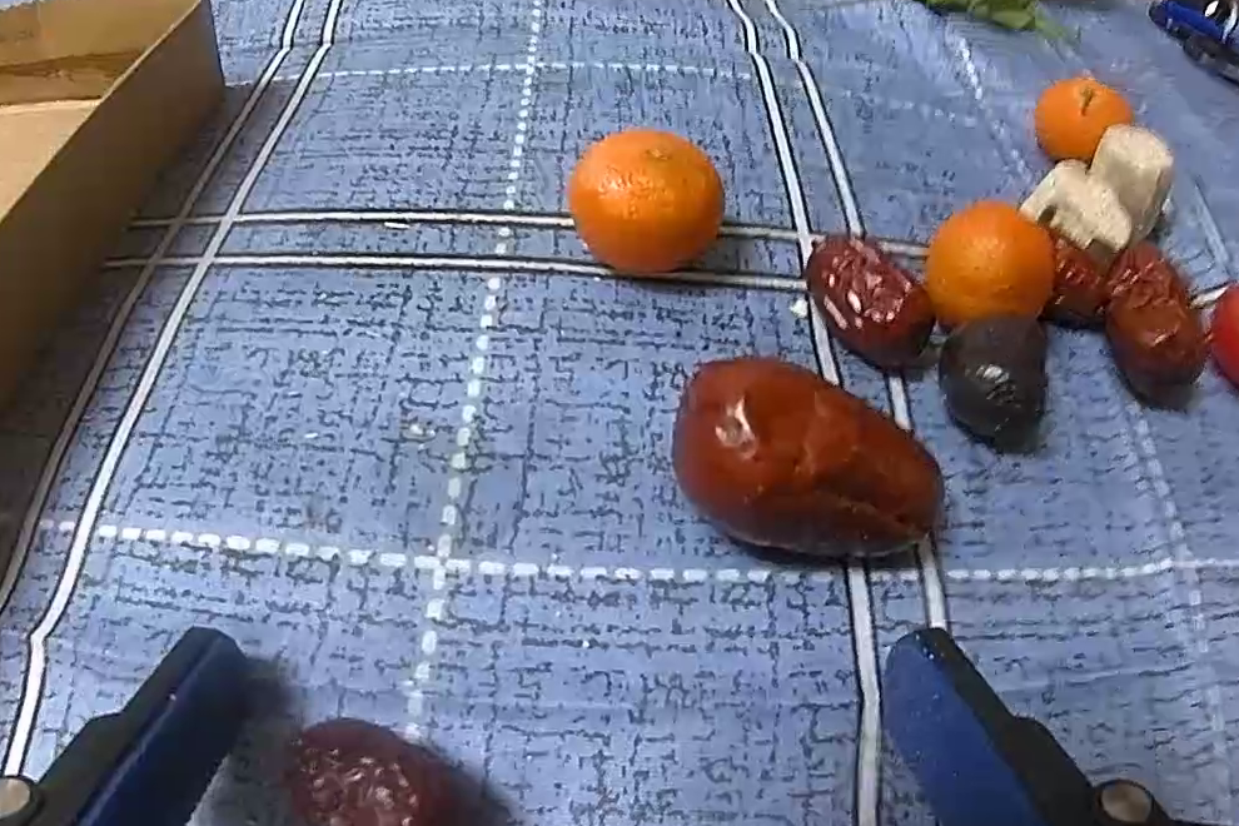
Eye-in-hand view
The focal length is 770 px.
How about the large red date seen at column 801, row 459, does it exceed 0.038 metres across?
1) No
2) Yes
1) No
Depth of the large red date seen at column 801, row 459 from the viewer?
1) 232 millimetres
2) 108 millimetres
2) 108 millimetres
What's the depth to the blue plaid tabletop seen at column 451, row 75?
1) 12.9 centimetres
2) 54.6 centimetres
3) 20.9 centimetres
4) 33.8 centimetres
3) 20.9 centimetres
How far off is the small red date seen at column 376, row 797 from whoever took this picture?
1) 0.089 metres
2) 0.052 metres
1) 0.089 metres
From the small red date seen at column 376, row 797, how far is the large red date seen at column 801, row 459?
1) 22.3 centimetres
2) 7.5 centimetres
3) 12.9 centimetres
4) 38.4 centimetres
2) 7.5 centimetres
